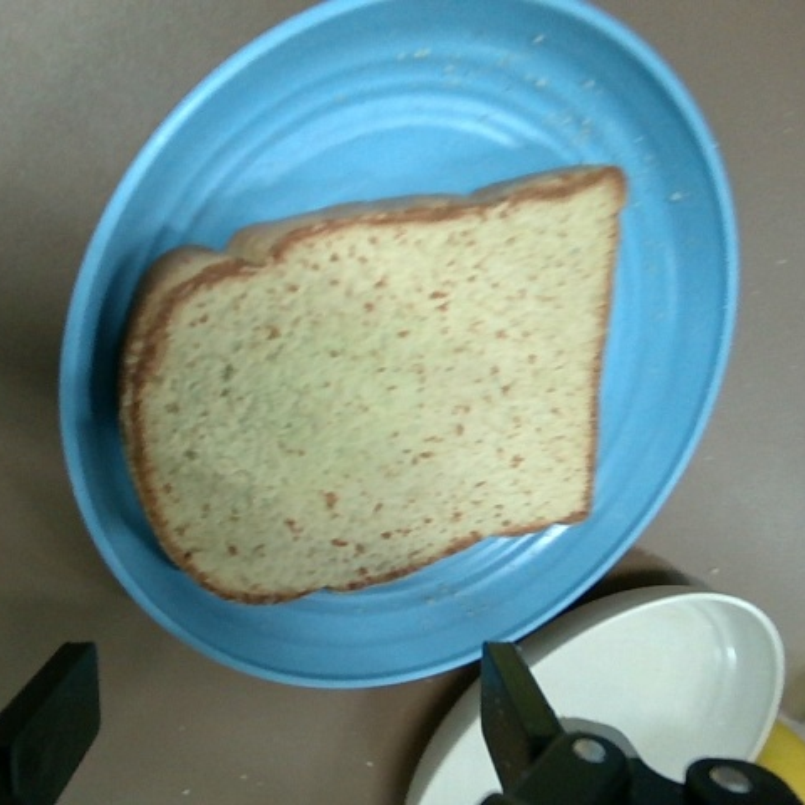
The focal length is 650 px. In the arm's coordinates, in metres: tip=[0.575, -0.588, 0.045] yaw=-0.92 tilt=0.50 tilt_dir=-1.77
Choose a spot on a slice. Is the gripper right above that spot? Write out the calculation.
Slice: at (358, 393)
Going straight down, the gripper lands at: (266, 592)
Error right in the picture ~ 0.028 m
Error up in the picture ~ 0.057 m
Picture right, in the arm's axes = (cos(yaw), sin(yaw)) = (cos(-0.92), sin(-0.92)) = (0.606, -0.796)
Picture up, in the arm's axes = (-sin(yaw), cos(yaw)) = (0.796, 0.606)
Move = error right * picture right + error up * picture up = 0.028 * (0.606, -0.796) + 0.057 * (0.796, 0.606) = (0.062, 0.012) m
Target = tip + move = (0.575, -0.588) + (0.062, 0.012) = (0.637, -0.576) m
Length of the move = sqrt(0.062**2 + 0.012**2) = 0.063 m
Lined up (within 0.02 m)? 0.063 >= 0.02, so no
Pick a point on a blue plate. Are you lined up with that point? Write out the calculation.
Blue plate: at (369, 99)
Going straight down, the gripper lands at: (266, 592)
Error right in the picture ~ 0.041 m
Error up in the picture ~ 0.126 m
Picture right, in the arm's axes = (cos(yaw), sin(yaw)) = (cos(-0.92), sin(-0.92)) = (0.606, -0.796)
Picture up, in the arm's axes = (-sin(yaw), cos(yaw)) = (0.796, 0.606)
Move = error right * picture right + error up * picture up = 0.041 * (0.606, -0.796) + 0.126 * (0.796, 0.606) = (0.125, 0.044) m
Target = tip + move = (0.575, -0.588) + (0.125, 0.044) = (0.700, -0.544) m
Length of the move = sqrt(0.125**2 + 0.044**2) = 0.133 m
Lined up (within 0.02 m)? 0.133 >= 0.02, so no
